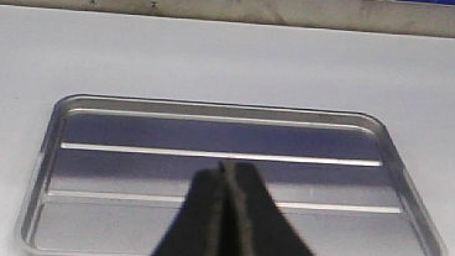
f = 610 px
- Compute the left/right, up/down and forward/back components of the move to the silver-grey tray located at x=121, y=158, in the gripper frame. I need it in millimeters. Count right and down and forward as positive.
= [-65, 135, 244]
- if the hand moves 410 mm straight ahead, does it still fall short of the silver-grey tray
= No.
